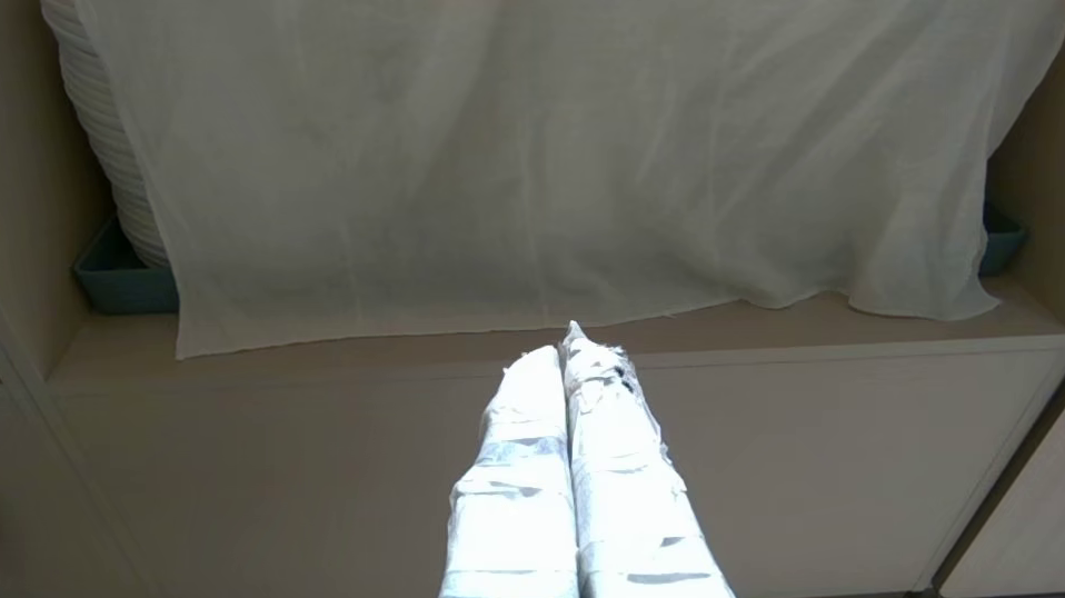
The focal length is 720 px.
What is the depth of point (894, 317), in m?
0.56
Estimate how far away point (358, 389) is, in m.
0.54
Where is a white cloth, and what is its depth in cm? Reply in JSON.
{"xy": [439, 165], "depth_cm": 52.0}
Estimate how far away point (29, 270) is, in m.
0.51
